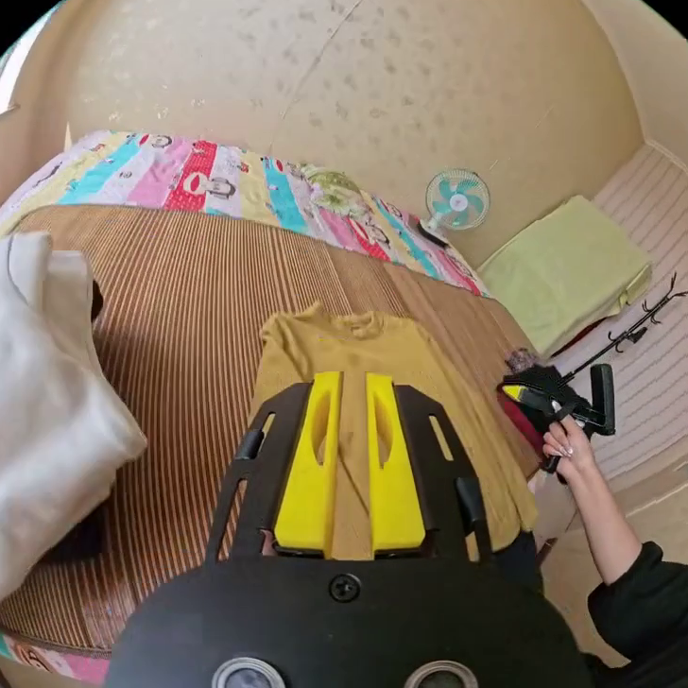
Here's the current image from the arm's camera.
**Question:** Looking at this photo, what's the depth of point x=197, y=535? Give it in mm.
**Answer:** 233mm

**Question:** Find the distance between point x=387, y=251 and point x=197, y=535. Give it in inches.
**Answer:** 44.6in

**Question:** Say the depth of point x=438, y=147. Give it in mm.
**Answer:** 1412mm

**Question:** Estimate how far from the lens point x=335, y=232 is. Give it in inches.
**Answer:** 40.1in

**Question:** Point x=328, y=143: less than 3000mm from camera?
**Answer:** Yep

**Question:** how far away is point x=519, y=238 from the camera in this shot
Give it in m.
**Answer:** 2.146m

